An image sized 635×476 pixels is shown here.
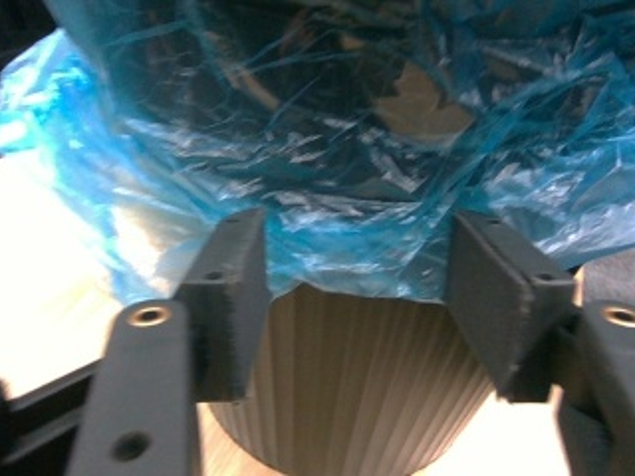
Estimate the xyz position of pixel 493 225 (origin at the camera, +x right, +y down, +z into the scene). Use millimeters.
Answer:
(39, -3, 94)

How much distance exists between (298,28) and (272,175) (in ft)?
0.130

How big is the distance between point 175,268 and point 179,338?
0.278ft

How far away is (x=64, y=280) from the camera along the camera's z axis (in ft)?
1.129

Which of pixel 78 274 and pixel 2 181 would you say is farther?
pixel 2 181

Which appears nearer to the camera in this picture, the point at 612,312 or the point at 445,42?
the point at 612,312

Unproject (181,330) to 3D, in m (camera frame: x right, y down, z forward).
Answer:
(-0.021, 0.014, 0.067)

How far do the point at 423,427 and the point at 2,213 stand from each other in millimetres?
419

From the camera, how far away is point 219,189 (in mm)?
119

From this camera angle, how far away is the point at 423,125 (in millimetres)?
111

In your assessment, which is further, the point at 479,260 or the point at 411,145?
the point at 411,145

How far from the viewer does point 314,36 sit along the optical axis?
0.106 meters

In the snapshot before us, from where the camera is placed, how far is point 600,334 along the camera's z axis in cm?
6.4

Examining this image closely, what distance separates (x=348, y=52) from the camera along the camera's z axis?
10.5 centimetres

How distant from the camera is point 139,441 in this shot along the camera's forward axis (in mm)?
50

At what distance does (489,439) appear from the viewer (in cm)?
26.2

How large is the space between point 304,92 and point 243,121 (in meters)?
0.020
